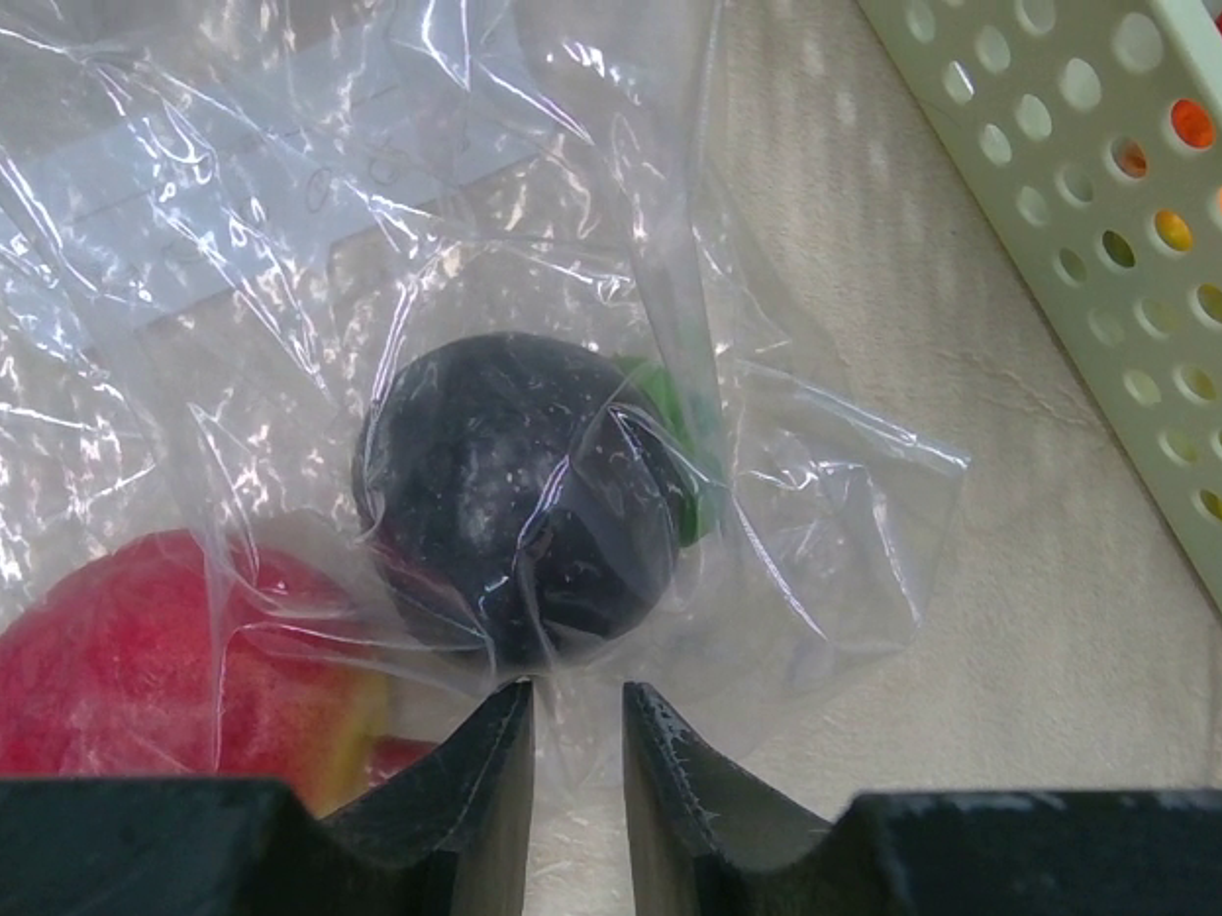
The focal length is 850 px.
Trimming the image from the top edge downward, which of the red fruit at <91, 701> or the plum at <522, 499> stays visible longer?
the red fruit
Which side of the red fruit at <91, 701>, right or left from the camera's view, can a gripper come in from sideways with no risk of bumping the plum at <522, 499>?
left
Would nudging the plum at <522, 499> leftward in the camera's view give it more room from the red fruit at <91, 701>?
no
